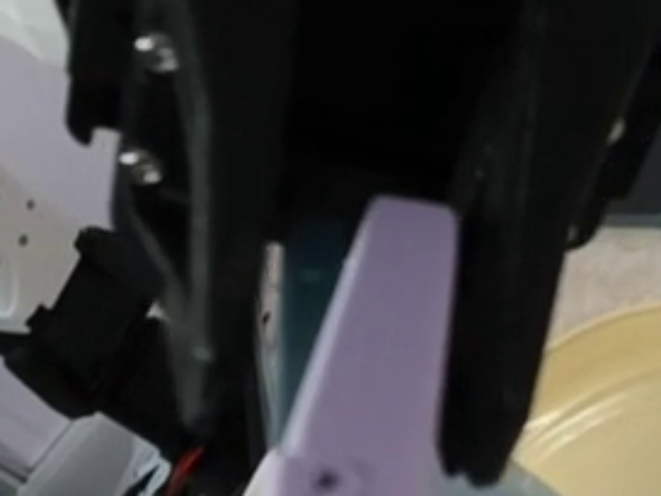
The real-world distance between the spot at pixel x=23, y=296 and the spot at pixel x=412, y=383 is approximately 544 millimetres.
Between the spot at pixel x=23, y=296 and the spot at pixel x=412, y=383, the one more in the foreground is the spot at pixel x=412, y=383.
The spot at pixel x=565, y=468 sits 418 millimetres from the camera.
From the lens, the spot at pixel x=516, y=187 is about 154 millimetres away.
